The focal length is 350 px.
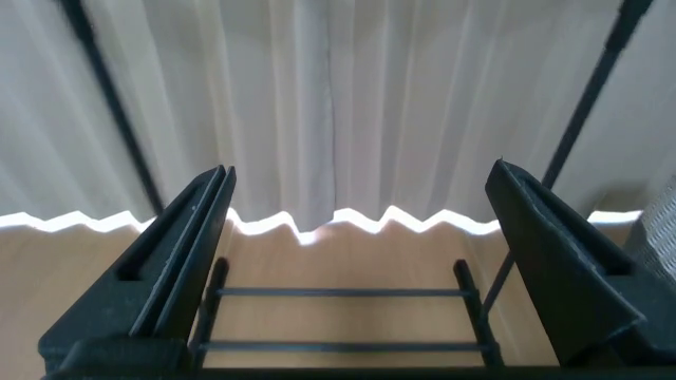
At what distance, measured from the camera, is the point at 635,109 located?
3.076 feet

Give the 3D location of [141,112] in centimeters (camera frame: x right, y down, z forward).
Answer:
(-53.5, -21.3, 98.0)

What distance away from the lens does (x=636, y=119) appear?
95.8cm

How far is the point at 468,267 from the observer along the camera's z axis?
108.2 centimetres

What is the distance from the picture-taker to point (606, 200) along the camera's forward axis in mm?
1151

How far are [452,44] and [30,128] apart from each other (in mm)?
1192

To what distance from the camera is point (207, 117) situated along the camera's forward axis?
100.1 cm

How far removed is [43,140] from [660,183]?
6.296 feet

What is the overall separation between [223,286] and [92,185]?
55.4cm

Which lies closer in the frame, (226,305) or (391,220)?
(226,305)

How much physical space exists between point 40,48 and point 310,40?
66.5cm

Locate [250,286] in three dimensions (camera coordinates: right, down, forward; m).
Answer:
(-0.242, 0.297, 1.048)

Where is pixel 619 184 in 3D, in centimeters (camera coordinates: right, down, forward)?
(93.3, -1.1, 110.6)

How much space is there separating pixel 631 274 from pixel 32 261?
1472mm

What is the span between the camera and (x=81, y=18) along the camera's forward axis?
426 millimetres

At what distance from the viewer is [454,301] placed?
1005mm

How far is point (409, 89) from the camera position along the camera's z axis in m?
0.935

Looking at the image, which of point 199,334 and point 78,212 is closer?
point 199,334

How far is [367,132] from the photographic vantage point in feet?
3.323

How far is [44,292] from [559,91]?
1.564 m

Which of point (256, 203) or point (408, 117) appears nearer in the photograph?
point (408, 117)
